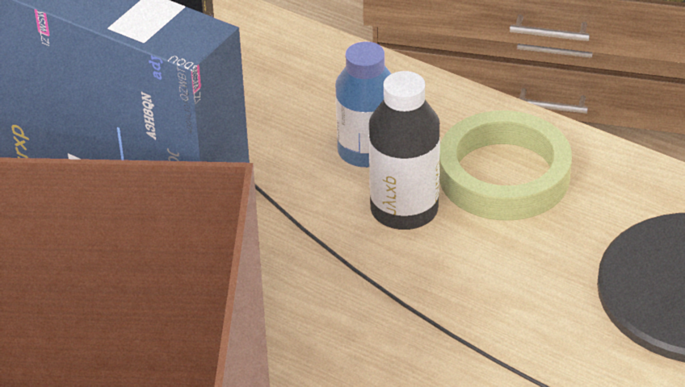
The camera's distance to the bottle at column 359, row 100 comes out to 1.40 m.
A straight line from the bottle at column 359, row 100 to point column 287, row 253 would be 0.13 m long.
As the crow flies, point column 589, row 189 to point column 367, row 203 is 0.17 m.
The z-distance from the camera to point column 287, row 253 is 1.37 m.
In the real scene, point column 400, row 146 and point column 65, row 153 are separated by 0.26 m, point to point.
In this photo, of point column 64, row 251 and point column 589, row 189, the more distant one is point column 589, row 189.
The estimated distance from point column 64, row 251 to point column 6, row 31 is 0.15 m.
